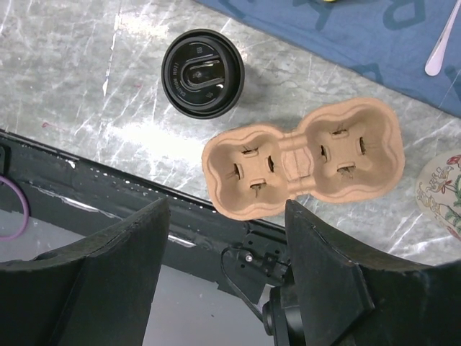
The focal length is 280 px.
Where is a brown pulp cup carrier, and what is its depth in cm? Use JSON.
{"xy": [343, 156], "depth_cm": 33.9}
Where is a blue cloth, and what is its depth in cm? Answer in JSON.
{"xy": [382, 39], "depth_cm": 33.4}
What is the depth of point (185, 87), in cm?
28.7
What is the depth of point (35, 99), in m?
0.44
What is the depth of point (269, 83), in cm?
37.1
